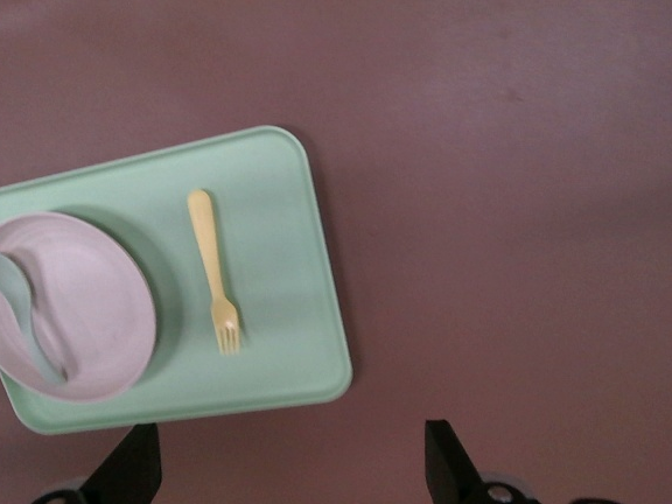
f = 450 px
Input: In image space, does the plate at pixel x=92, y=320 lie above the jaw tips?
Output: Yes
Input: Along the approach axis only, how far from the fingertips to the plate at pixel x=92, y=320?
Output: About 29 cm
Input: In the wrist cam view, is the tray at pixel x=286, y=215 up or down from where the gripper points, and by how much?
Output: 7 cm up
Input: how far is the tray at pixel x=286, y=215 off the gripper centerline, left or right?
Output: 2 cm to the left
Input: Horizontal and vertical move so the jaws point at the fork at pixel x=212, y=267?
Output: 9 cm to the left and 2 cm up
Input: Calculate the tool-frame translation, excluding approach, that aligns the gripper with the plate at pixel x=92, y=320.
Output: 22 cm to the left and 3 cm down
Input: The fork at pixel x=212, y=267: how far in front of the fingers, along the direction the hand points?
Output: About 27 cm
